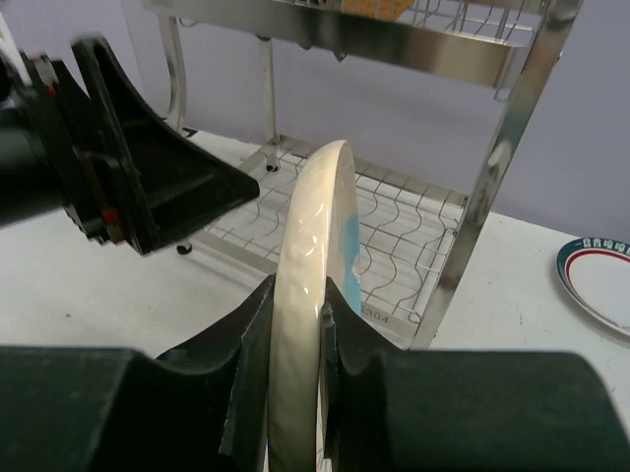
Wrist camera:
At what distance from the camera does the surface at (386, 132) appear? ~728 mm
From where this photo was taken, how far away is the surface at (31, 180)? ~185 mm
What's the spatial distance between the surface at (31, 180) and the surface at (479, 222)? ~348 mm
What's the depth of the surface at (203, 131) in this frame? ~881 mm
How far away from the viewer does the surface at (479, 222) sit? ~368 mm
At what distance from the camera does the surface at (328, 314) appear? ~103 mm
